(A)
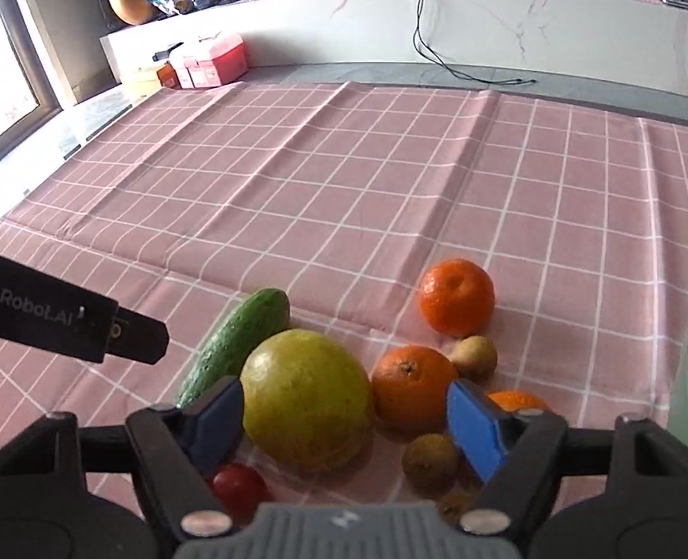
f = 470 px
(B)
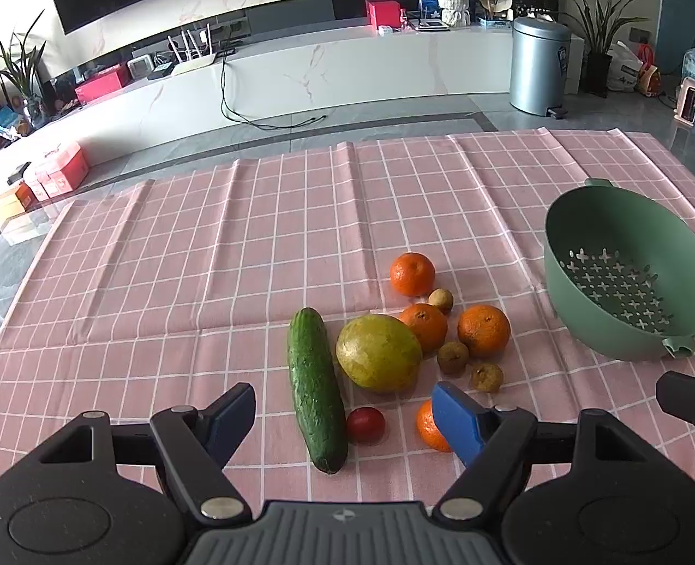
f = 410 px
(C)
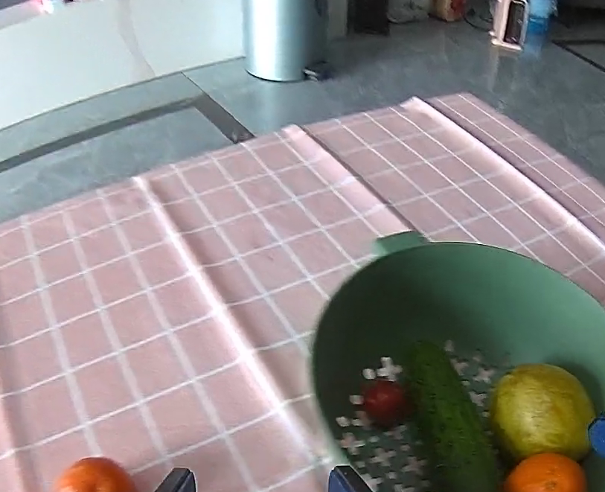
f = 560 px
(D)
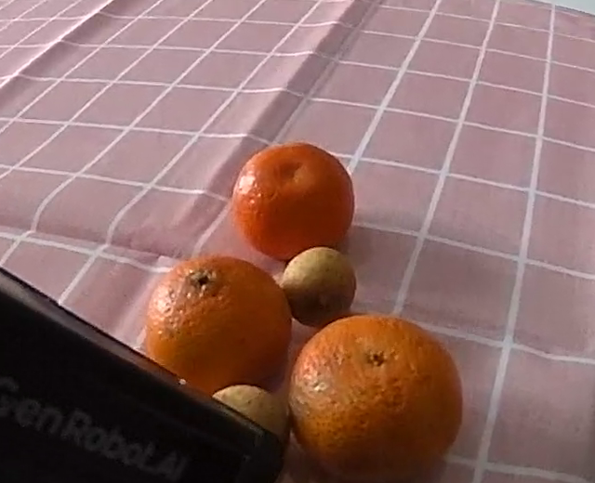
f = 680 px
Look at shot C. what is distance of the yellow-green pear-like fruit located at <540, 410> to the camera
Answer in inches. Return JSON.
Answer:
{"result_in": 10.8}
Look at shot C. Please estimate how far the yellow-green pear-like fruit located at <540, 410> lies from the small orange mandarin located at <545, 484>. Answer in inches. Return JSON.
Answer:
{"result_in": 1.8}
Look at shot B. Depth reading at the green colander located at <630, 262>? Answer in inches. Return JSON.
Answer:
{"result_in": 15.1}
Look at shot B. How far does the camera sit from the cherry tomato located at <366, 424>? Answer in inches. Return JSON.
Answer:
{"result_in": 11.7}
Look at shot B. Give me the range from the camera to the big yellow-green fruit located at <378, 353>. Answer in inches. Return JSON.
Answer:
{"result_in": 11.7}
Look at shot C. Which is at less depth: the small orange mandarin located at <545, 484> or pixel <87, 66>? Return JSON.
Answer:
{"result": "small orange mandarin located at <545, 484>"}
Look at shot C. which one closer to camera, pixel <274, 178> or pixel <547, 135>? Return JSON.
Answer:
{"result": "pixel <274, 178>"}
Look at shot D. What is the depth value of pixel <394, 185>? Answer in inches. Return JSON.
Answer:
{"result_in": 11.3}
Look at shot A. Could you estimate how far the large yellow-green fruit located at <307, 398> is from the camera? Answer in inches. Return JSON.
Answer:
{"result_in": 7.5}
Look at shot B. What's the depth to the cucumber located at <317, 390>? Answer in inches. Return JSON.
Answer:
{"result_in": 12.0}
